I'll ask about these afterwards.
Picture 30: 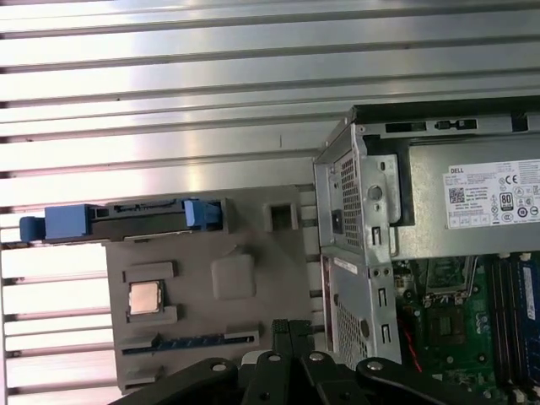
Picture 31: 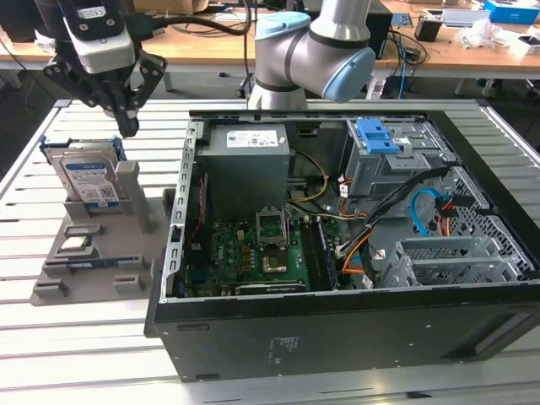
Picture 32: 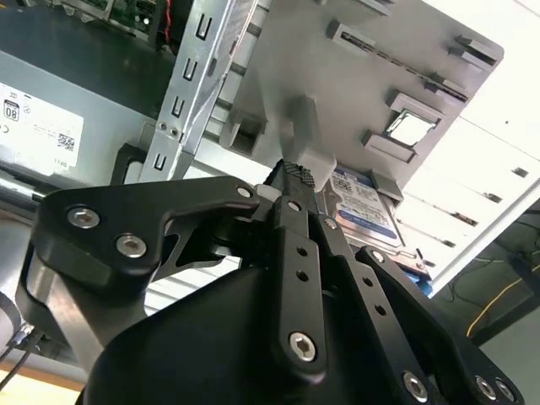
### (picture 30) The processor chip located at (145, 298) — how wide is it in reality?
About 3.4 cm.

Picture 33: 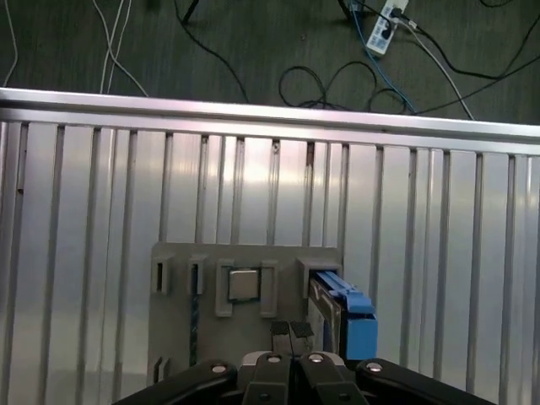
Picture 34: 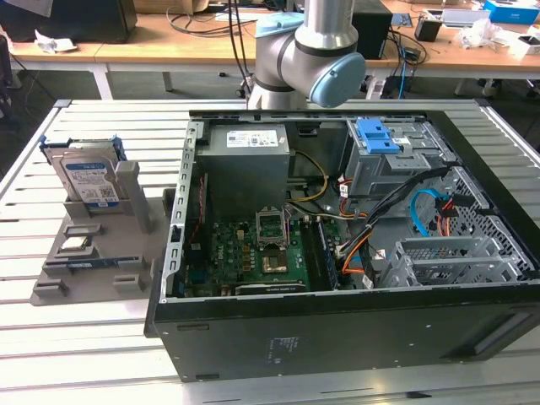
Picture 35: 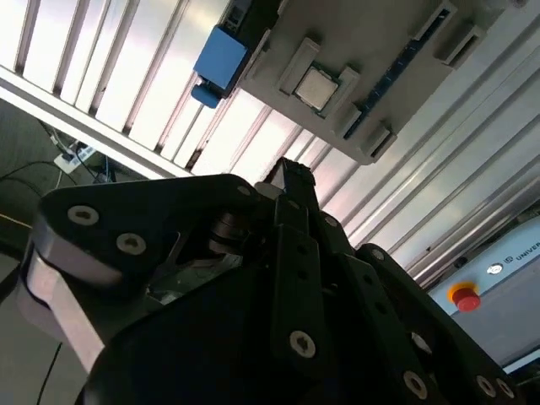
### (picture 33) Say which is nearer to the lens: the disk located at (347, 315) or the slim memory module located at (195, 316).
The disk.

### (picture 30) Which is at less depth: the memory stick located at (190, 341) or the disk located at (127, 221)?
The disk.

